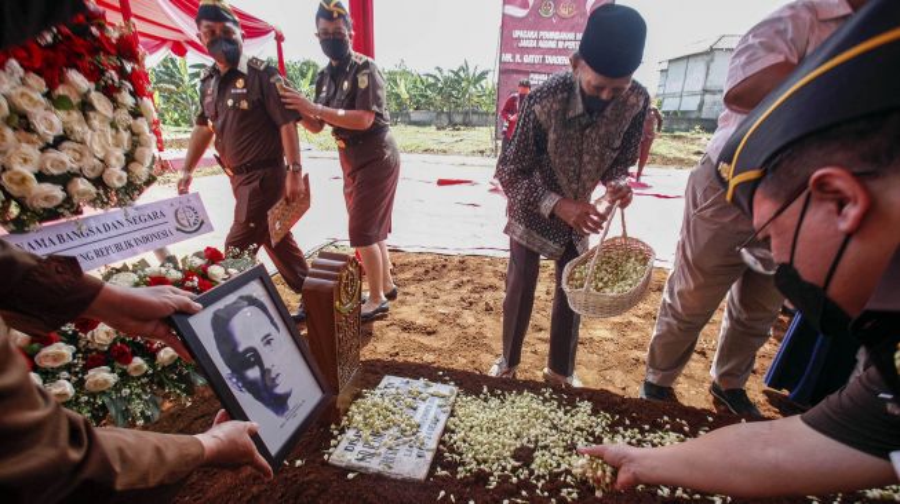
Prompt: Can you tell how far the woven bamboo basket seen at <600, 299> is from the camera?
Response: Roughly 1.59 meters.

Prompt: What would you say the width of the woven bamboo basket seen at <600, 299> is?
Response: Approximately 0.30 meters.

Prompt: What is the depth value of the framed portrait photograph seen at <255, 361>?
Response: Its depth is about 1.17 meters.

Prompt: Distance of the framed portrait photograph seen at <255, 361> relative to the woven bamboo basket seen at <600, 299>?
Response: Straight line: 1.01 meters.

